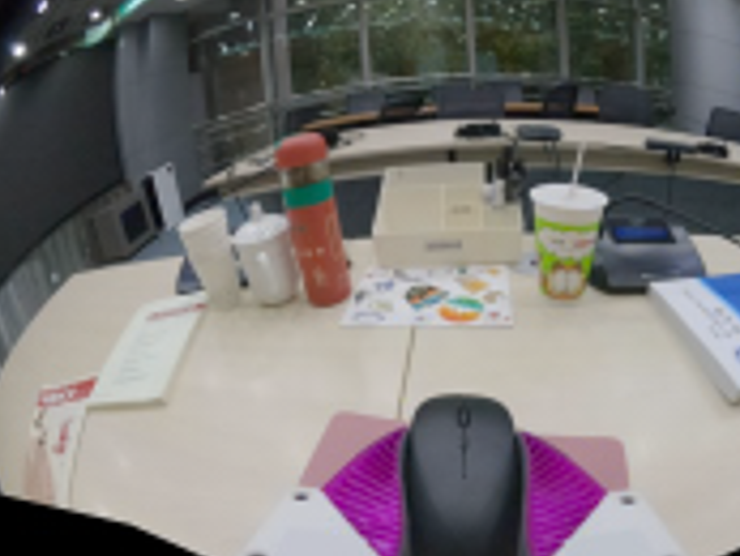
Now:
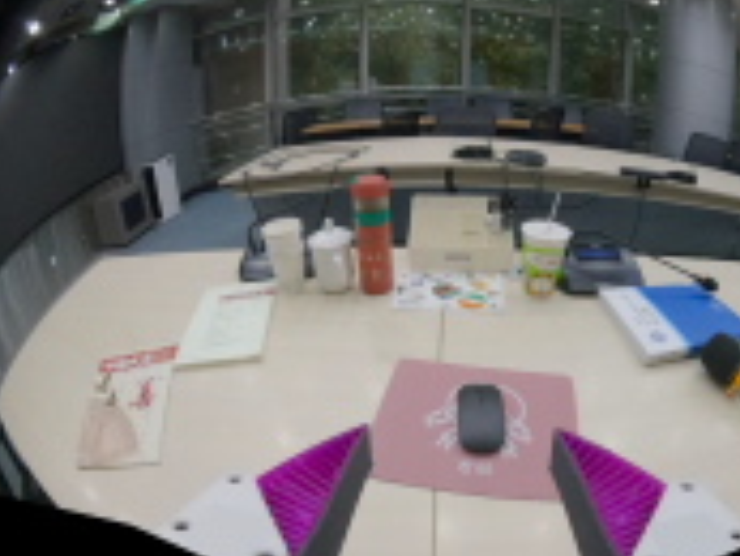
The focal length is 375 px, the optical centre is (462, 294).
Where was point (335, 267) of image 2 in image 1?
[262, 269]
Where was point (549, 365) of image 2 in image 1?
[583, 419]
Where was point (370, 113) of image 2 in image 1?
[373, 105]
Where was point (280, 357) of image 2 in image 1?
[186, 400]
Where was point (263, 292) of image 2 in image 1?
[191, 308]
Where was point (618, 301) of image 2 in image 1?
[680, 300]
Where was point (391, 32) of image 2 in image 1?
[395, 27]
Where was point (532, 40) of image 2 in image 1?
[539, 28]
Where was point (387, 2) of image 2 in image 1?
out of view
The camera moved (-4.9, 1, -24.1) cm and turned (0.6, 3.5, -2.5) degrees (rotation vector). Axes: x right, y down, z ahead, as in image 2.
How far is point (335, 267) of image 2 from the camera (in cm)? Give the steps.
Match in image 1: (262, 269)
Lens distortion: too large to triangulate
Estimated depth ≈ 67.5 cm
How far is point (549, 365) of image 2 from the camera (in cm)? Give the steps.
Match in image 1: (583, 419)
Lens distortion: too large to triangulate
Estimated depth ≈ 55.6 cm
